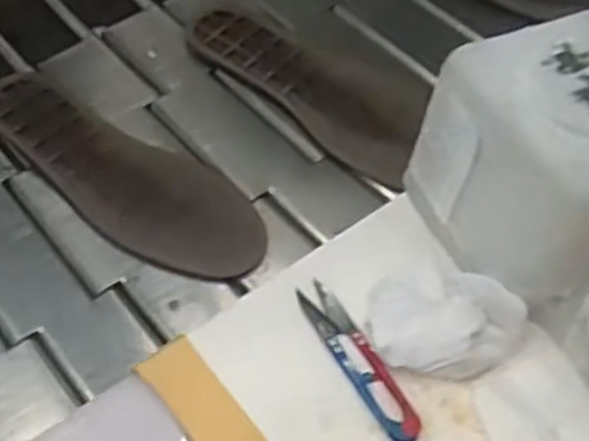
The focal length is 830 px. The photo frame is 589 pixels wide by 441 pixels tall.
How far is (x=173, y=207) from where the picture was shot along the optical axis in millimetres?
572

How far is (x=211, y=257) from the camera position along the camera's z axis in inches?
21.61

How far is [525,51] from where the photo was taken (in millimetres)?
451

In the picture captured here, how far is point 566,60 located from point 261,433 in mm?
244

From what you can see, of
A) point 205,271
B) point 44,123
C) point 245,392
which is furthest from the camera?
point 44,123

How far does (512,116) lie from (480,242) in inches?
3.17

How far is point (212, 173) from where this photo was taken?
1.940 feet

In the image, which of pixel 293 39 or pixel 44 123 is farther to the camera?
pixel 293 39

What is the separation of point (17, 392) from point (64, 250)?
11.3cm

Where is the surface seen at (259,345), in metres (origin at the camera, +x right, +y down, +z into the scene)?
(-0.019, 0.069, 0.459)

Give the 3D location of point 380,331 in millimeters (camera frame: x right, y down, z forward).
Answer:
(45, 59, 455)

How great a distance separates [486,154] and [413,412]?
5.39 inches

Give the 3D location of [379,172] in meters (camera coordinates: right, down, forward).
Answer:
(0.059, -0.034, 0.613)

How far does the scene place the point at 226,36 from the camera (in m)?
0.682

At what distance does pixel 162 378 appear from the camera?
1.453 feet

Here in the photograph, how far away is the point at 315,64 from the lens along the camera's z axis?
2.230 ft

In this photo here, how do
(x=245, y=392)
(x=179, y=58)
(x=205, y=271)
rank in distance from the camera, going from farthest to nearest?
(x=179, y=58)
(x=205, y=271)
(x=245, y=392)

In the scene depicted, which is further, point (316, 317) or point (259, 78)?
point (259, 78)

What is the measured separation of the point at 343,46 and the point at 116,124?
0.197 meters

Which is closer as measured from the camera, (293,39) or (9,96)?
(9,96)

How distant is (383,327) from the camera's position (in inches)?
17.97

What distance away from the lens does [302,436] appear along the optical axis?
0.427 m

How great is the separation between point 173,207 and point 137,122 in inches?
4.15
